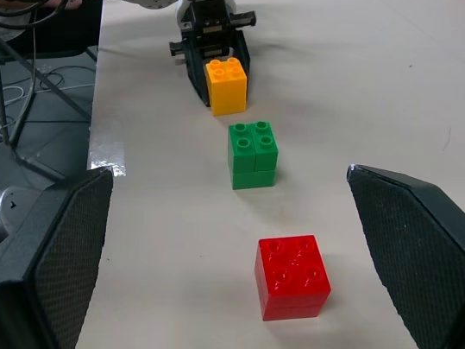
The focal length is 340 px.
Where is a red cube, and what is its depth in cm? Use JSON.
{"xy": [293, 277], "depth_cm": 16.0}
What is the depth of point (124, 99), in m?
0.33
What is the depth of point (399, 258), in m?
0.08
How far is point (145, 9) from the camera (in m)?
0.47
